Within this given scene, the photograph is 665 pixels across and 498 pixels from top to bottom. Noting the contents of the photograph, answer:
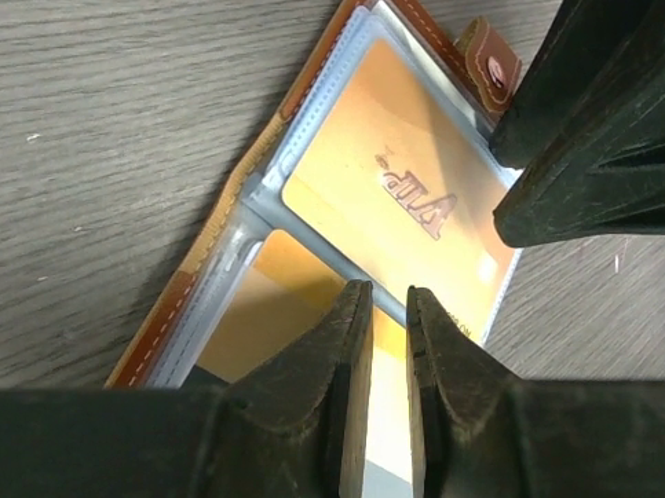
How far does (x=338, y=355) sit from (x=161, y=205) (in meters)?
0.058

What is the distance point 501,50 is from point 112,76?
0.121 m

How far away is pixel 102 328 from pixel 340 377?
62 millimetres

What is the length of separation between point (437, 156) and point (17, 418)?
145 millimetres

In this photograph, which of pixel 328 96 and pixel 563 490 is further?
pixel 328 96

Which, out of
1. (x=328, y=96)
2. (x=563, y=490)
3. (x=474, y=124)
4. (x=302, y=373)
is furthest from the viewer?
(x=474, y=124)

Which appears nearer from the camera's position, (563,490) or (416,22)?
(563,490)

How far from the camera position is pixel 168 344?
0.417 feet

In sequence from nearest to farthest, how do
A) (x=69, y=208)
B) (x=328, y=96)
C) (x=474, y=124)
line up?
(x=69, y=208) → (x=328, y=96) → (x=474, y=124)

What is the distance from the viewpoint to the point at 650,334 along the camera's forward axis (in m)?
0.299

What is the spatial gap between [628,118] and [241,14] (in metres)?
0.093

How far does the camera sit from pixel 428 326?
0.112m

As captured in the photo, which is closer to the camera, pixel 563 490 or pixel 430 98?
pixel 563 490

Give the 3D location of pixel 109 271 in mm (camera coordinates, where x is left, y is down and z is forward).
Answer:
(46, 5, 128)

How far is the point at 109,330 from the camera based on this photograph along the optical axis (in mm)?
129

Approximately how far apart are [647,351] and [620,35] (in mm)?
208

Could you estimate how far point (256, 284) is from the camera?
13.5 centimetres

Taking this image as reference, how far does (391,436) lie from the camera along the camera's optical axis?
0.159 meters

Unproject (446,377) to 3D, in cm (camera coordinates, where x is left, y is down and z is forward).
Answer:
(-1.7, 1.9, 8.7)

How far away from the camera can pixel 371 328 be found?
151 millimetres

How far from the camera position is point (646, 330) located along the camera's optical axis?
29.5 cm

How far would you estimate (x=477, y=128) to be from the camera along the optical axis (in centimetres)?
17.9

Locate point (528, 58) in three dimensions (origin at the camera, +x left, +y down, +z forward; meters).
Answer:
(-0.073, -0.071, 0.214)
